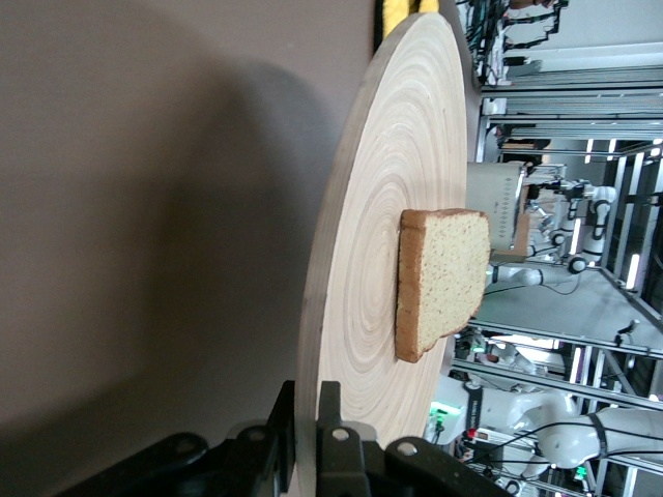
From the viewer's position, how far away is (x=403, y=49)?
197 mm

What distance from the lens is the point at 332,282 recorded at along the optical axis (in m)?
0.129

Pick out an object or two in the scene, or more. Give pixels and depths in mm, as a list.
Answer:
- bread [447,280]: 292 mm
- plate [373,238]: 233 mm

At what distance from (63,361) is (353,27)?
34.8cm

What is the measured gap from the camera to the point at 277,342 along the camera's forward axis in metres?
0.303

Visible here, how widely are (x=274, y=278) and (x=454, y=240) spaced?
0.132m

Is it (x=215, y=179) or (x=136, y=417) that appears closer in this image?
(x=136, y=417)

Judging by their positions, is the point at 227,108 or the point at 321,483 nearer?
the point at 321,483

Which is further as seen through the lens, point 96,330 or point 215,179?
point 215,179

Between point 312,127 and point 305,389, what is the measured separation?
23.3 centimetres

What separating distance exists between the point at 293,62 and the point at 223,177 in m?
0.109

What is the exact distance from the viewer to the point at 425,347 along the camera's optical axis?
28.6cm

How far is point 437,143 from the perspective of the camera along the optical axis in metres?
0.288

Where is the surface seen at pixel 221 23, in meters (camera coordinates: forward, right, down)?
(0.206, -0.059, -0.119)

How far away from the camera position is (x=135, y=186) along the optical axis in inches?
6.72

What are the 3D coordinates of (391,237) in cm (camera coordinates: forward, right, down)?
(25.4, 3.6, -1.0)

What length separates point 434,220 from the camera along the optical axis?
0.850 feet

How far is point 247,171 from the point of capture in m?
0.243
